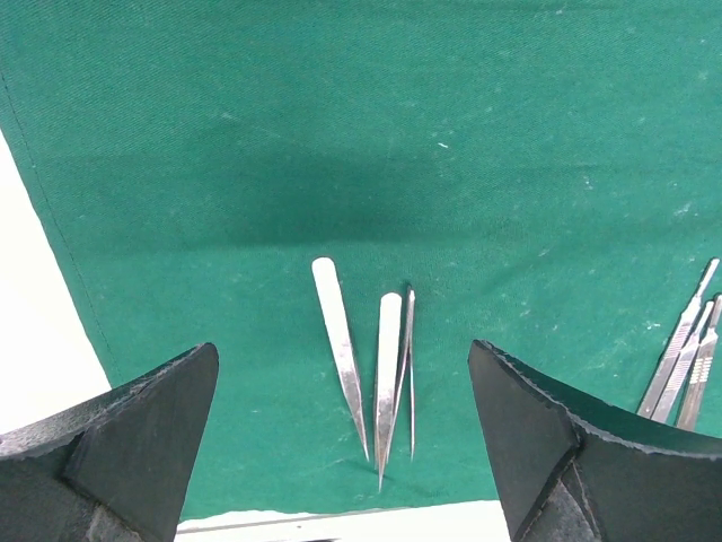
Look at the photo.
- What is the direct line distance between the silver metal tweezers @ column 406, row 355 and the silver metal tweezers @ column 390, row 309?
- 0.029 meters
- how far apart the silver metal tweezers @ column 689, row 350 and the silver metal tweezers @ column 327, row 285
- 0.215 meters
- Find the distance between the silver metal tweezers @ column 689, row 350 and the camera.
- 0.253 meters
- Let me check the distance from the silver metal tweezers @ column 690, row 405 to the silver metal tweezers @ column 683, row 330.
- 0.071 meters
